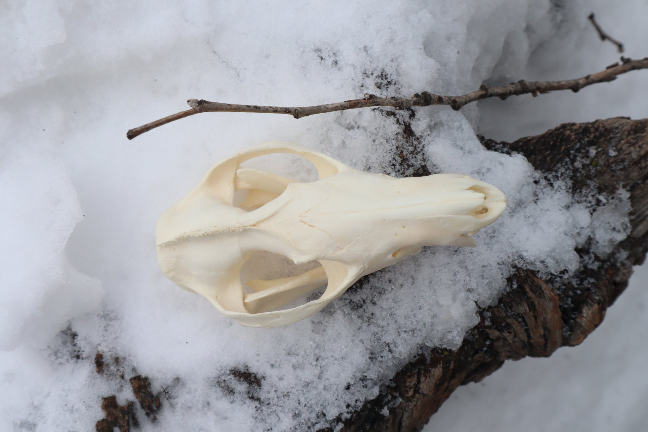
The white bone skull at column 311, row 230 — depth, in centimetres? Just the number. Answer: 16.4
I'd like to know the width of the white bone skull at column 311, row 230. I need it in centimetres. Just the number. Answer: 5.6
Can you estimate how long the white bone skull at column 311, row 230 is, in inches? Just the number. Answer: 4.6
